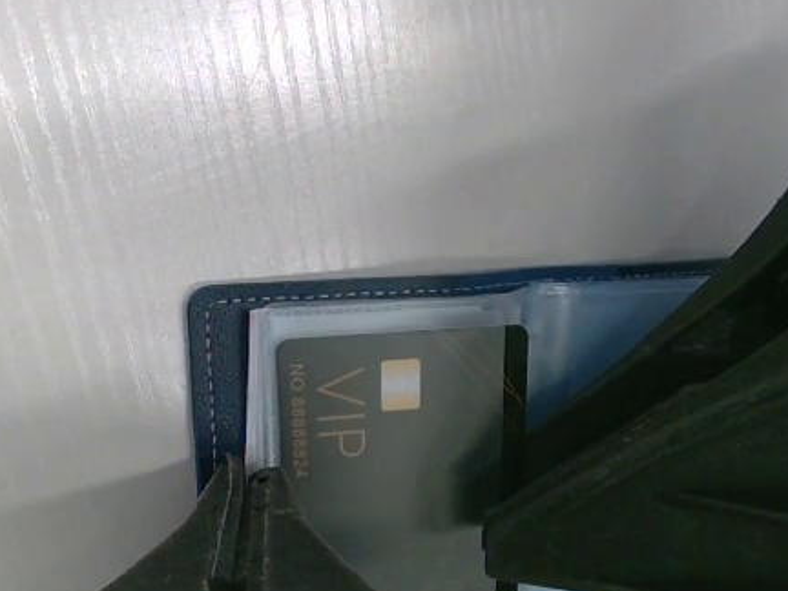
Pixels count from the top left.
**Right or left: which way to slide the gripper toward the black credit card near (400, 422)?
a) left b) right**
b)

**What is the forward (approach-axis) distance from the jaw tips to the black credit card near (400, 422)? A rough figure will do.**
11 millimetres.

